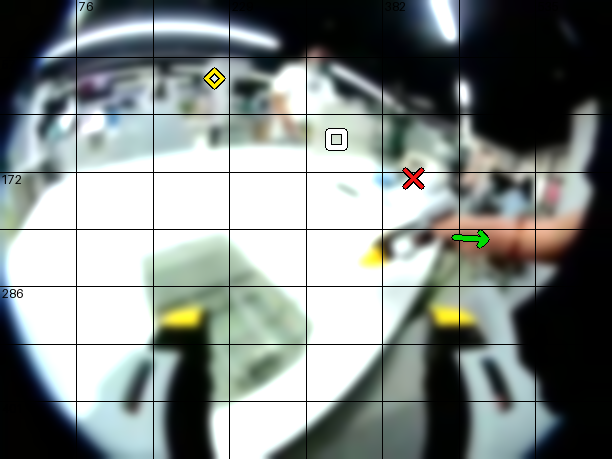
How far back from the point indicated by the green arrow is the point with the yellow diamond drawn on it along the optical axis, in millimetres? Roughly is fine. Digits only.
3392
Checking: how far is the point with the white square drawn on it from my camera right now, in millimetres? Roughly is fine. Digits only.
1233
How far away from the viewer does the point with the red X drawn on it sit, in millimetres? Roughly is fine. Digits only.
1100
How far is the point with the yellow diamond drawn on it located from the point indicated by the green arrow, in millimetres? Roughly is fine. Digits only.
5589
